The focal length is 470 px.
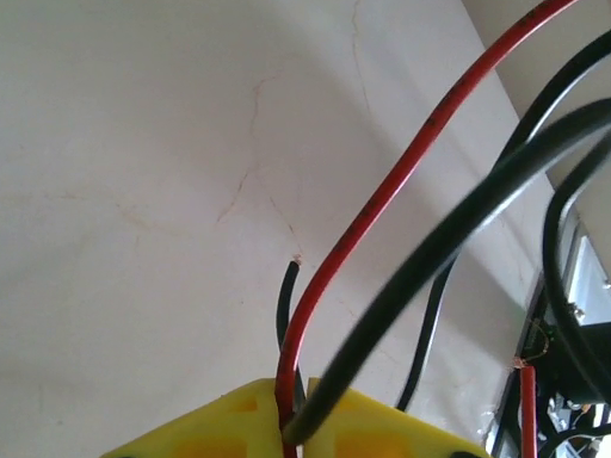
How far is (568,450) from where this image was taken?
399 millimetres

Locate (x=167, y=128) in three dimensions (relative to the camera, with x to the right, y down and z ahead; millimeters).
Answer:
(-59, -43, 198)

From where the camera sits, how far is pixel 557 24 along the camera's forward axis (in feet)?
1.838

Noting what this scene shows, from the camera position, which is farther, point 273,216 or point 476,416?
point 476,416

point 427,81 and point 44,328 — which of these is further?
point 427,81

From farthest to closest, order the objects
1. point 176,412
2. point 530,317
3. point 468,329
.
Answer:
point 530,317 > point 468,329 > point 176,412

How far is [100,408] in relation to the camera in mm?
147

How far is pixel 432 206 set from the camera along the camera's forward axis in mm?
348

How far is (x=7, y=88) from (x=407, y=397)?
0.231 metres

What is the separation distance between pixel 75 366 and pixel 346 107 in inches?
8.78

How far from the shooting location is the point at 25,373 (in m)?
0.135

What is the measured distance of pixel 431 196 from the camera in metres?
0.351

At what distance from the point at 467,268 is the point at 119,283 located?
0.271 m

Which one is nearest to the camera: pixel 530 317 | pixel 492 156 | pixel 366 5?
pixel 366 5

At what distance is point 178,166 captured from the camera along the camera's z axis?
19.6 cm

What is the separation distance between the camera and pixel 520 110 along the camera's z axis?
62.2 cm

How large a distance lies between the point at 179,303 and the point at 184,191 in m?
0.047

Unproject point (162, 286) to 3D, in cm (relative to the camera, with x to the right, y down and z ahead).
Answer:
(-5.4, 2.2, 17.5)

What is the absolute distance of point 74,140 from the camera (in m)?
0.167

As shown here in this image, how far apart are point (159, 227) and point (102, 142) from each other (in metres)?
0.038

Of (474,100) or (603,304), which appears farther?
(603,304)

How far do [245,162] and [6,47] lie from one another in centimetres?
10.5

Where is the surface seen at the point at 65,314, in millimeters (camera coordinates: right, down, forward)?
(-78, 27, 147)
